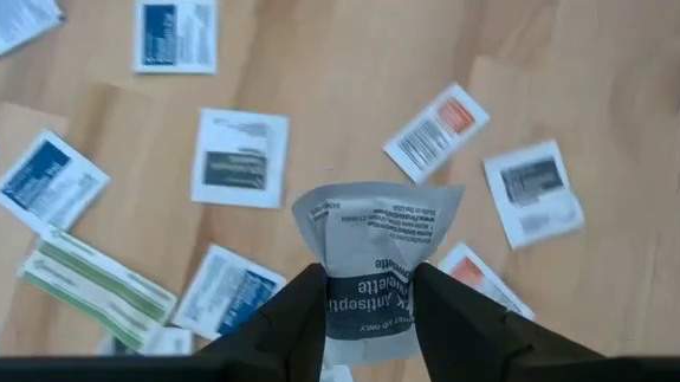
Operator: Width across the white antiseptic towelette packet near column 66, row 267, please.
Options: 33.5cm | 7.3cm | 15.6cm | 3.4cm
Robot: 3.4cm
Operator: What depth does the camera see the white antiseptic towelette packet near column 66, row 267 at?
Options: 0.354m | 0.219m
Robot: 0.219m
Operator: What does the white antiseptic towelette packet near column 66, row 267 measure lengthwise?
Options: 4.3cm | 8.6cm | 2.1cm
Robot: 8.6cm
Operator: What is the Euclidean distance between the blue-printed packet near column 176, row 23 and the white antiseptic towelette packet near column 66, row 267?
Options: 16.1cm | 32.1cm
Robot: 16.1cm
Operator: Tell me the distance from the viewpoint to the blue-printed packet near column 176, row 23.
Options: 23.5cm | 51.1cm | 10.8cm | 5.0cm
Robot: 23.5cm
